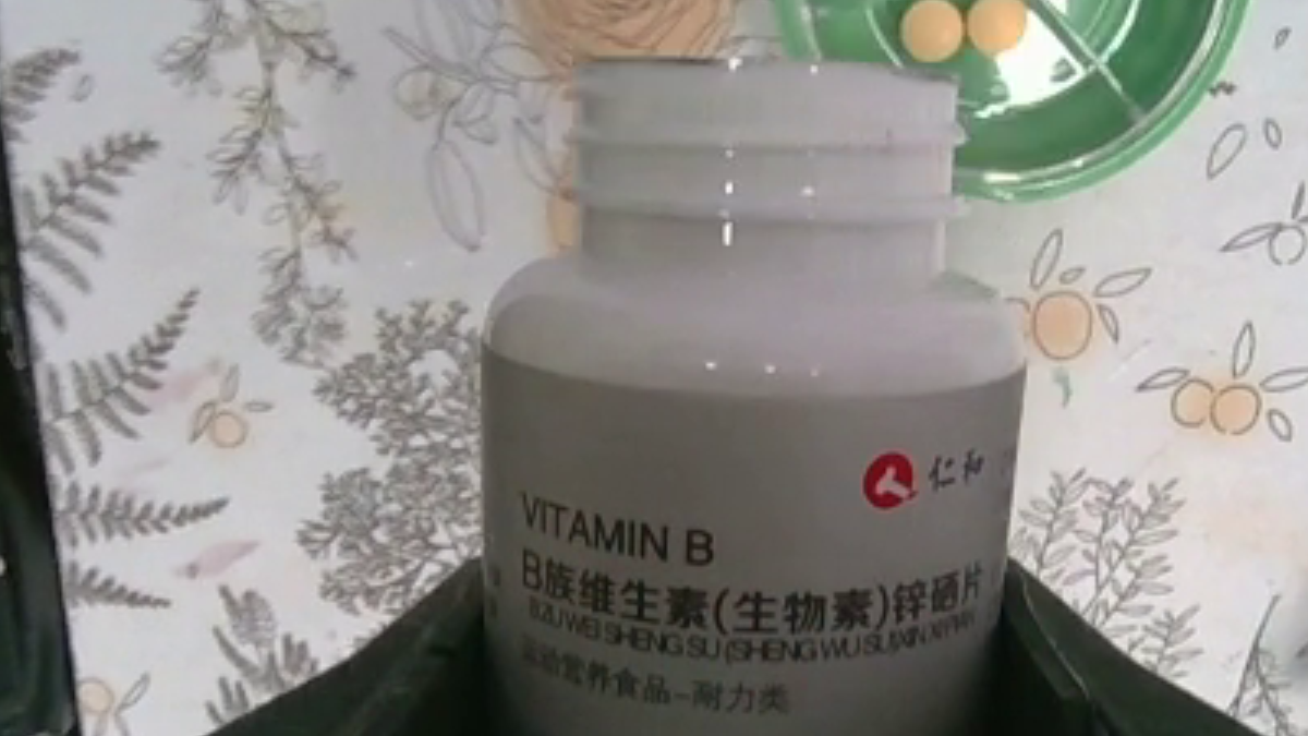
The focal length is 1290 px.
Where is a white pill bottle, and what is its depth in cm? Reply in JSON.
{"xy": [750, 400], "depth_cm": 9.8}
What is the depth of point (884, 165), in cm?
10.2
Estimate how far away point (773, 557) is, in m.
0.101
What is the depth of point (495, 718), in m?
0.119
